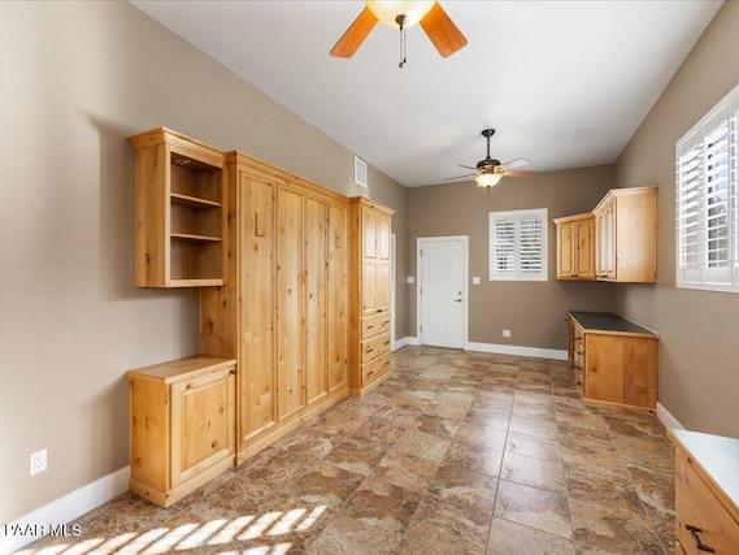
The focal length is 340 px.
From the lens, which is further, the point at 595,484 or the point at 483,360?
the point at 483,360

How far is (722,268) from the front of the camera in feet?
7.55

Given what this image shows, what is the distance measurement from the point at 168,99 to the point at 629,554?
12.9 feet

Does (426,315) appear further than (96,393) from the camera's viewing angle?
Yes

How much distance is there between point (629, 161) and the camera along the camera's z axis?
4.59 meters

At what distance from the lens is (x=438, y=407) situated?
3692 mm

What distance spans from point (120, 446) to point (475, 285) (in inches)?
220

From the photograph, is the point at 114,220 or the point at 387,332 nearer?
the point at 114,220

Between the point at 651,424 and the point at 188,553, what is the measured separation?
3881 millimetres

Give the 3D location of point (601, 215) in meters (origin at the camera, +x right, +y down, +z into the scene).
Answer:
(3.01, -0.81, 4.46)

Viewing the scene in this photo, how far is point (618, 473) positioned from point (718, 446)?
1.50 metres

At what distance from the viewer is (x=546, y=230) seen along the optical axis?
5885mm

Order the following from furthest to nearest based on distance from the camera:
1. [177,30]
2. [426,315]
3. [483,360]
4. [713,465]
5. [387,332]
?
[426,315], [483,360], [387,332], [177,30], [713,465]

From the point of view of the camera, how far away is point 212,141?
2.82m

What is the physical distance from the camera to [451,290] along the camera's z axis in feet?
21.7

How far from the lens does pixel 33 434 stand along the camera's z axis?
1831 mm

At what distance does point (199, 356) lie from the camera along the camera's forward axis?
2660 millimetres

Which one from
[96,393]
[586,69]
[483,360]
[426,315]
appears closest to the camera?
[96,393]

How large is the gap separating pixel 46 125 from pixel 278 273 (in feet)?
5.57

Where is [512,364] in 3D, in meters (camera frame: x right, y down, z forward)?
(2.27, 1.38, 5.48)

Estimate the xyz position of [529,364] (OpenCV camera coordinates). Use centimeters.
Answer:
(254, 138, 547)

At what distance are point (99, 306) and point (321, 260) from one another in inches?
76.3

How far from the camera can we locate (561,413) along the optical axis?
11.5 ft
